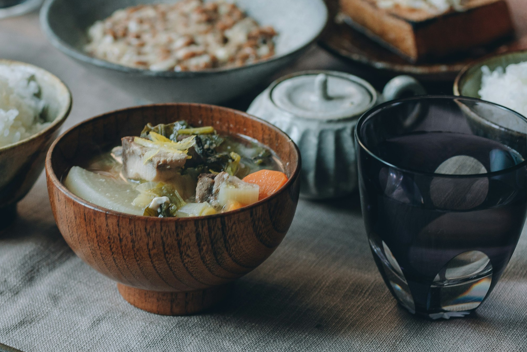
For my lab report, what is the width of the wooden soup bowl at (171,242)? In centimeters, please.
11.1
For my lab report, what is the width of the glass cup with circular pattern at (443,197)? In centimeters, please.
8.0
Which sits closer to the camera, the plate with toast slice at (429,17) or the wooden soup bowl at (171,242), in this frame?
wooden soup bowl
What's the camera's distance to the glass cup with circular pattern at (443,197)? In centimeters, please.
57.3
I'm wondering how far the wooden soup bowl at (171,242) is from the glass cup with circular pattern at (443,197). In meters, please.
0.128
